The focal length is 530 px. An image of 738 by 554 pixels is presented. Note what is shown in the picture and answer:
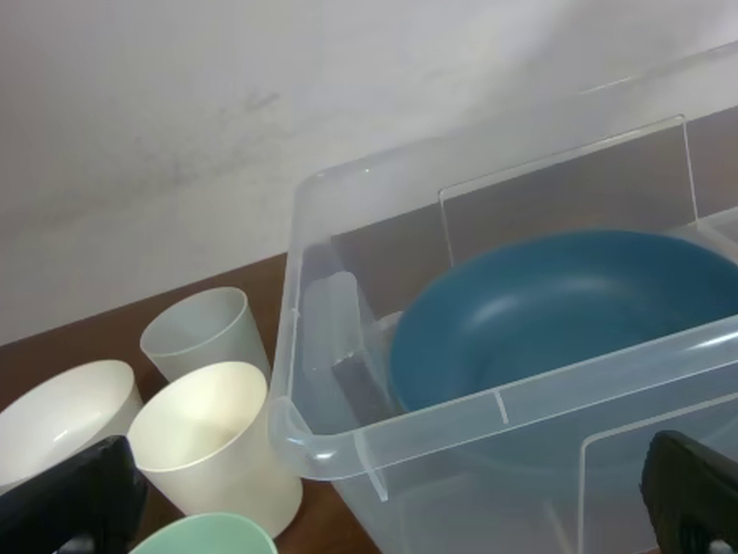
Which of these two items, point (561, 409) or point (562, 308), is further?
point (562, 308)

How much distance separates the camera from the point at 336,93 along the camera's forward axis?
565mm

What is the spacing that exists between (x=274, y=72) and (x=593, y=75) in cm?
35.1

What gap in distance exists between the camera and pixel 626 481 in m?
0.186

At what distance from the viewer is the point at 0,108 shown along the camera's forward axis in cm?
54.7

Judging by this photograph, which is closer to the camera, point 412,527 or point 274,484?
point 412,527

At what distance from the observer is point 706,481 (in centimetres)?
7.5

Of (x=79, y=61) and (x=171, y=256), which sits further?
(x=171, y=256)

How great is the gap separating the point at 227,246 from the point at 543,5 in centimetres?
43.7

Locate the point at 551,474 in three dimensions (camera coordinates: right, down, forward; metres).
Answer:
(0.063, 0.068, 0.177)

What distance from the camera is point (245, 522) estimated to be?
10.26 inches

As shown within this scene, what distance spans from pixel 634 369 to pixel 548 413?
0.028 m

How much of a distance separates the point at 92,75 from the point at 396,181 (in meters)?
0.363

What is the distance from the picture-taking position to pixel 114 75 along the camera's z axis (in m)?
0.541

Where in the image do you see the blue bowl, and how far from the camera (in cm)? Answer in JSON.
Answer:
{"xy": [575, 313], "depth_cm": 34.8}

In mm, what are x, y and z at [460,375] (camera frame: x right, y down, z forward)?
(58, 63, 334)

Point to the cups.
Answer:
[209,334]

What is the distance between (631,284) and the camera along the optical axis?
337 millimetres

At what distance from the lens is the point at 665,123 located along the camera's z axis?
37.5 centimetres
